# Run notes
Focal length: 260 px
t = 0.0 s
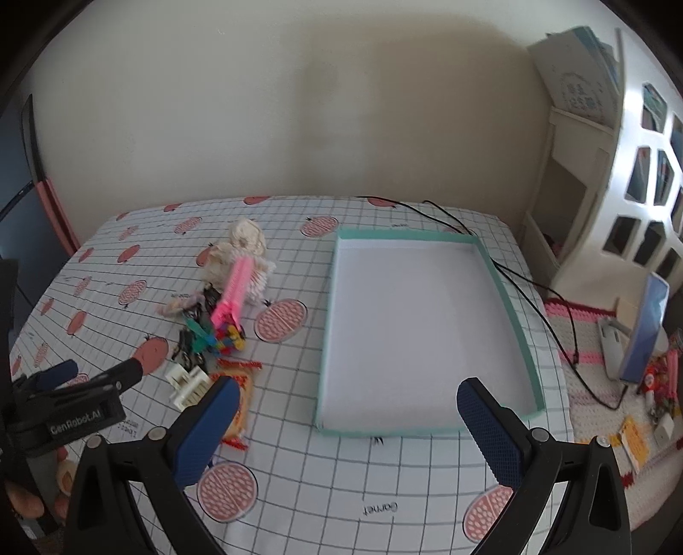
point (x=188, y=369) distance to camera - 0.263 m.
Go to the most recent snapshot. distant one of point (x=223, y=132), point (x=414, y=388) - Point (x=223, y=132).
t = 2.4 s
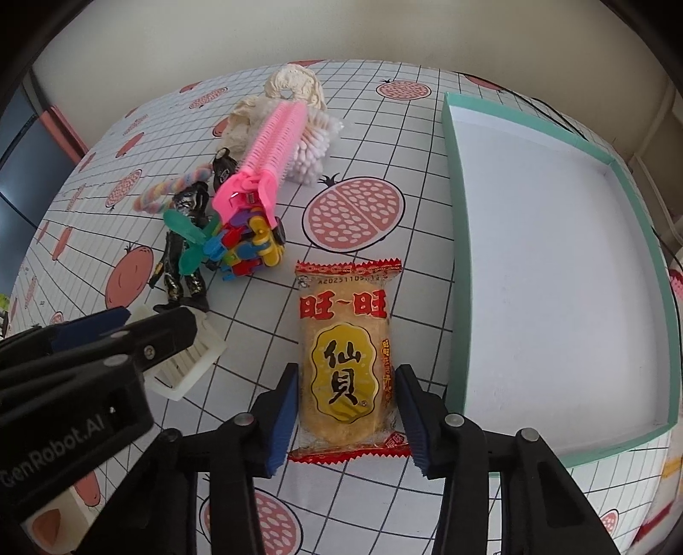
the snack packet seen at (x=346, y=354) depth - 0.105 m.
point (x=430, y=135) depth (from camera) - 0.194 m.
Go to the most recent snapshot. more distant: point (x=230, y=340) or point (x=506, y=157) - Point (x=506, y=157).
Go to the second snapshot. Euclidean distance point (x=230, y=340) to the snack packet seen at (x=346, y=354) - 0.078 m.
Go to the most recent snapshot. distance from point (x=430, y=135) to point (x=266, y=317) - 0.206 m.
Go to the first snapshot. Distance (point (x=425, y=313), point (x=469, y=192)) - 0.390 m.
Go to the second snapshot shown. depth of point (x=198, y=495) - 0.108 m.
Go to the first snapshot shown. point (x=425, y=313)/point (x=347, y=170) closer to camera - Point (x=425, y=313).
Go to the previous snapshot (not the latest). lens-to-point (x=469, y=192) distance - 0.528 m.
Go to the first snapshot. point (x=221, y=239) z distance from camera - 0.453 m.
